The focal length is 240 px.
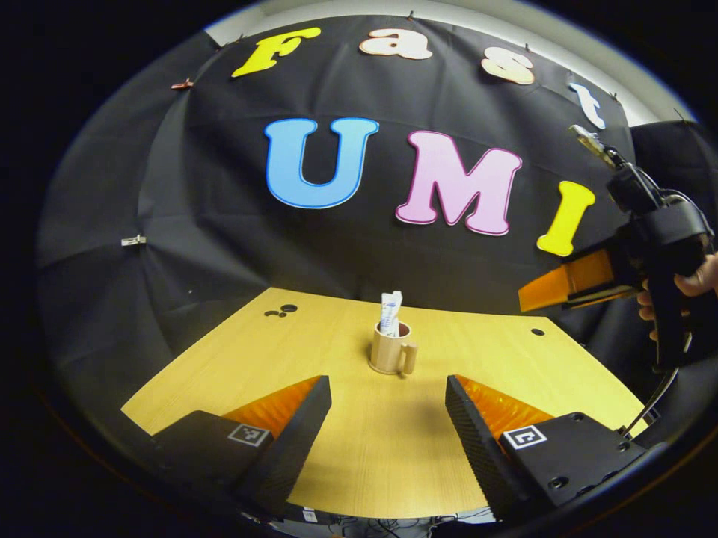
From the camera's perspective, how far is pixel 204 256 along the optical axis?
701 millimetres

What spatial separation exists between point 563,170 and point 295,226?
920 millimetres

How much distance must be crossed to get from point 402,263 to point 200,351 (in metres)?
0.627

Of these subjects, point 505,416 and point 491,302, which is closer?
point 505,416

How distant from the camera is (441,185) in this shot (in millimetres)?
620

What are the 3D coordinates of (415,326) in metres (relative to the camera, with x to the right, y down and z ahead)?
(0.158, 0.185, 0.648)

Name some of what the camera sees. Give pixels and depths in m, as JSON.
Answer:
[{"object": "wooden desktop", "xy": [362, 456], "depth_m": 0.244}, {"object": "white toothpaste tube", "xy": [390, 310], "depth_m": 0.463}, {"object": "beige cup", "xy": [390, 353], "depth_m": 0.440}]

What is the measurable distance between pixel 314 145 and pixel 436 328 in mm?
696

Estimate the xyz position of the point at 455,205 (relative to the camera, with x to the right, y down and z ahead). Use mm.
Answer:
(275, -216, 637)

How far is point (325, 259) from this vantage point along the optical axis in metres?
0.759

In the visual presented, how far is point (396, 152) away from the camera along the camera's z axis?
1.950 feet

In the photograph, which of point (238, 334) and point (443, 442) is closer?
point (443, 442)

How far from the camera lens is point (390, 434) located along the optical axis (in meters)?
0.289

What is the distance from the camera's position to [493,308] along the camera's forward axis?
739 mm

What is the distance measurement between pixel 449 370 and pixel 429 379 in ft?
0.181

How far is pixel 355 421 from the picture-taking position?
31.8 cm

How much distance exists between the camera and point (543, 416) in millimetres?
68

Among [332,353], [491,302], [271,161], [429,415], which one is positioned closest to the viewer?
[429,415]
